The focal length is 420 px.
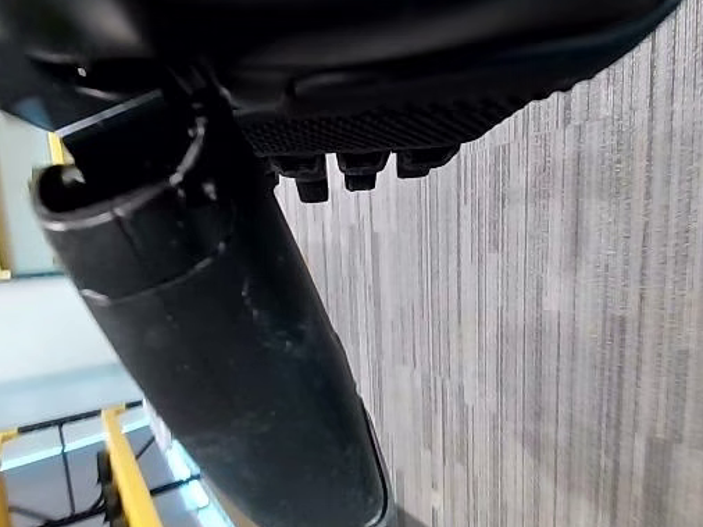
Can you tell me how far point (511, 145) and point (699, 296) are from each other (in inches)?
14.38

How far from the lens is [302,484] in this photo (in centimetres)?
8.5

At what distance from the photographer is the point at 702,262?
1.859 feet

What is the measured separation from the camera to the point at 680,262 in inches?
23.11

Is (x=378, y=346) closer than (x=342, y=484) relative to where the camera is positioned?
No

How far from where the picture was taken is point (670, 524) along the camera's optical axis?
59.2cm

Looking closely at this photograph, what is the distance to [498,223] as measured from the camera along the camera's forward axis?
810 millimetres

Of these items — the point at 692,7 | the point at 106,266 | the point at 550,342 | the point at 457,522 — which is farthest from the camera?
the point at 457,522

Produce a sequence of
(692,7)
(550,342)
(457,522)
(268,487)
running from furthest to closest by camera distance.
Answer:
1. (457,522)
2. (550,342)
3. (692,7)
4. (268,487)

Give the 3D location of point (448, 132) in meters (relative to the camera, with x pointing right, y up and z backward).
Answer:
(0.015, 0.021, -0.072)

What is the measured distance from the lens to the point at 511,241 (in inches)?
31.06

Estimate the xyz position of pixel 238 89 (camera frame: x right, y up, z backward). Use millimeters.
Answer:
(-15, 23, -58)

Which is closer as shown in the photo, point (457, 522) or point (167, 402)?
point (167, 402)

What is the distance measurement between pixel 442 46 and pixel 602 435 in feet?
2.541

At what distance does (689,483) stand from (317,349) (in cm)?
72.6

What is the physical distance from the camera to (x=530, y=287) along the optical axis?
76.0 cm

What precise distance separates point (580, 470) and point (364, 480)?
0.762 meters

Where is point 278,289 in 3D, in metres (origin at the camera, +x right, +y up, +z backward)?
(-0.013, -0.004, -0.073)

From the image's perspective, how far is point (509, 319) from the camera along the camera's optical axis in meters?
0.796

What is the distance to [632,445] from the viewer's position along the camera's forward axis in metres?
0.632

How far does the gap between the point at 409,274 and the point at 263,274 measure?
0.955m

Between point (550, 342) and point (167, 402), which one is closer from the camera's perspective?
point (167, 402)
